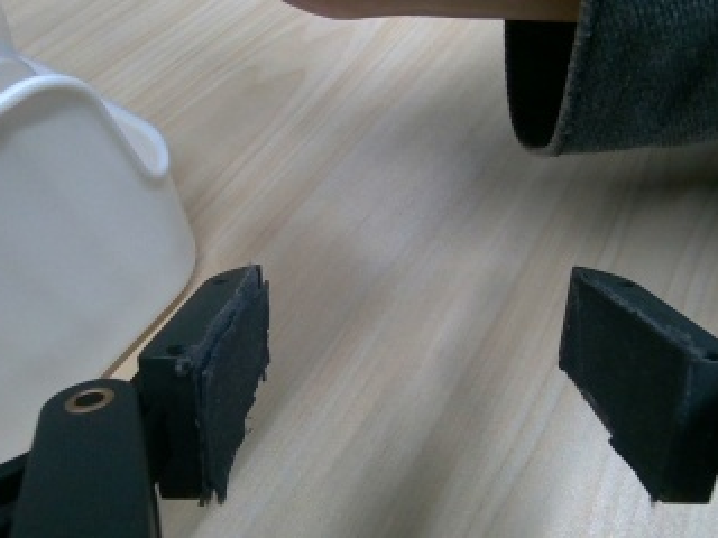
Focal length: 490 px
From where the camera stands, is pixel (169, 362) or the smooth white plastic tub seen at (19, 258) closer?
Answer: Pixel (169, 362)
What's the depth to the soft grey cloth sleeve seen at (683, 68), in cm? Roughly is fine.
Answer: 11 centimetres
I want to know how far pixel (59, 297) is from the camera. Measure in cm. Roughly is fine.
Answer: 12 centimetres
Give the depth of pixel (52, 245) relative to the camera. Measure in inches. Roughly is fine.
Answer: 4 inches
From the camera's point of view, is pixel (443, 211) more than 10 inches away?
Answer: Nope
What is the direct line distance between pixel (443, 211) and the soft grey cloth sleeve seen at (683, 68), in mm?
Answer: 88 millimetres
